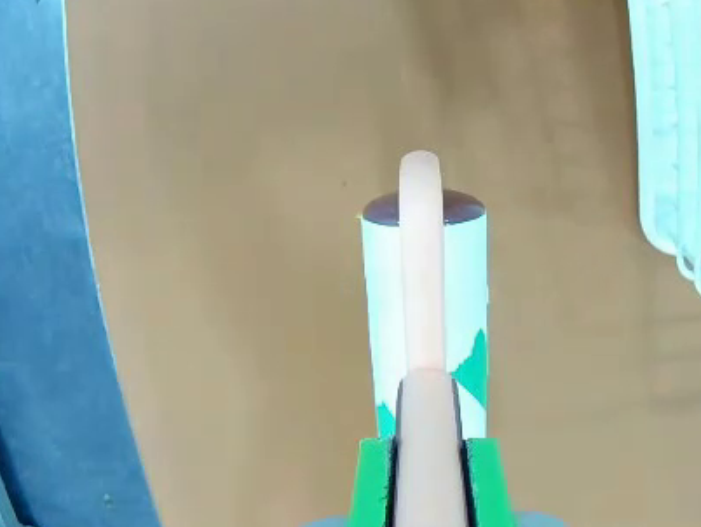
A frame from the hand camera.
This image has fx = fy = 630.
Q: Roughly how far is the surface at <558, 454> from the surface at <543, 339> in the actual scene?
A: 9 cm
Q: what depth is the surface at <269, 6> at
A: 40 cm
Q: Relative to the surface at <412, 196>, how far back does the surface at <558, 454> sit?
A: 28 cm
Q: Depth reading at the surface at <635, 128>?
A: 39 cm
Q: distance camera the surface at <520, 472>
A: 44 cm
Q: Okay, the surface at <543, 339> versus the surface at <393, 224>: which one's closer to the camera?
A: the surface at <393, 224>
